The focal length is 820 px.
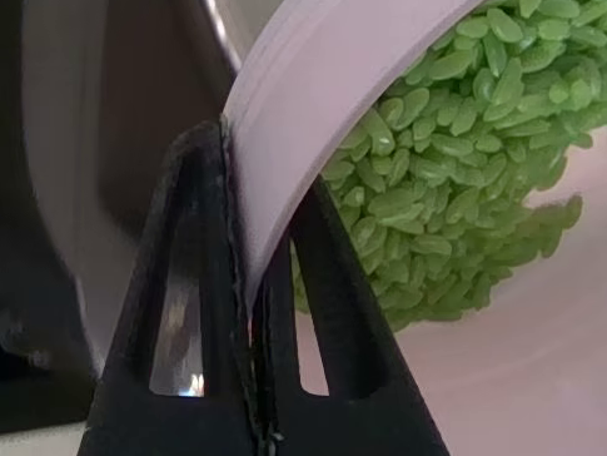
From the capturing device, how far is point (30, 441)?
0.410m

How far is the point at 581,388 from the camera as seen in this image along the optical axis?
0.188 metres

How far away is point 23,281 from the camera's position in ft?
0.888

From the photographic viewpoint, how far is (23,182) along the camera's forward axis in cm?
25.3

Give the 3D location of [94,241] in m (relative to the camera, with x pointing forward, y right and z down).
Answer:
(0.244, -0.064, 0.004)

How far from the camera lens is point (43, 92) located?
242 millimetres

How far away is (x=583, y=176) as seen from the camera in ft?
0.626

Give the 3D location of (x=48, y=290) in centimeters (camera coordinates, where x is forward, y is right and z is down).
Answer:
(26.2, -8.5, 2.1)

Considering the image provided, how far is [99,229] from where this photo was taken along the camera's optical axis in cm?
24.4

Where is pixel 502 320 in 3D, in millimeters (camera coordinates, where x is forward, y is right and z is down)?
(195, 43, 20)

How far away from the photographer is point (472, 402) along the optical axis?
0.188 metres

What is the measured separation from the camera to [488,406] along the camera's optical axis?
18.8cm
